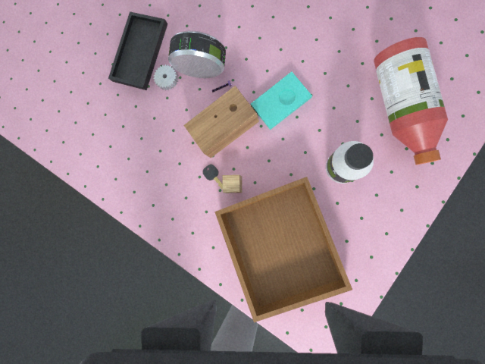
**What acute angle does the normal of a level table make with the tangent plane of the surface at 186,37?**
84 degrees.

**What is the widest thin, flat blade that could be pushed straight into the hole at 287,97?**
2.6 centimeters.

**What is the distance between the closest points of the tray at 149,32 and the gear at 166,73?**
1.1 centimeters.

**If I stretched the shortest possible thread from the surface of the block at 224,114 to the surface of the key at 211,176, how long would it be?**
1.0 centimeters.

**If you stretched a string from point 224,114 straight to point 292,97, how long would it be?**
11.3 centimeters.

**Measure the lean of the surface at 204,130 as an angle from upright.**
90 degrees.

